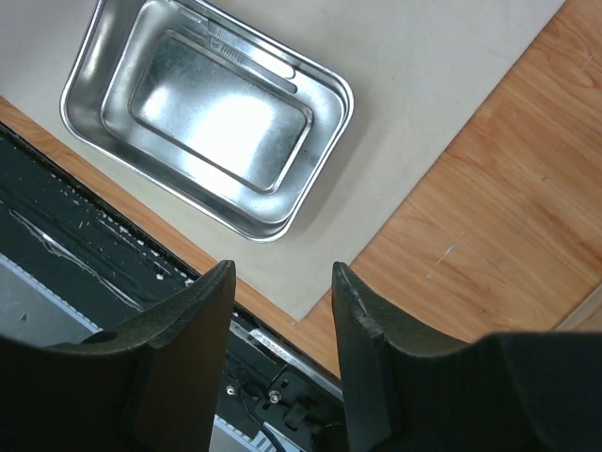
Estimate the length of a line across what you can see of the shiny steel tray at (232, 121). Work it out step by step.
True span ~ 23.5 cm
Opposite edges: (84, 37), (318, 171)
Apparent span = sqrt((318 - 84)**2 + (171 - 37)**2) = 270 px
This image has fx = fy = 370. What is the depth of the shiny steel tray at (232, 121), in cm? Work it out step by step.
Distance = focal length * true span / apparent span = 370 * 23.5 / 270 = 32.2 cm
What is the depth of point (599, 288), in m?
0.334
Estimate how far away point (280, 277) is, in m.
0.375
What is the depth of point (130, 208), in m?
0.388
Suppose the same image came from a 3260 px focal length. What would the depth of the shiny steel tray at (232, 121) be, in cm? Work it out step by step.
Distance = focal length * true span / apparent span = 3260 * 23.5 / 270 = 283.7 cm
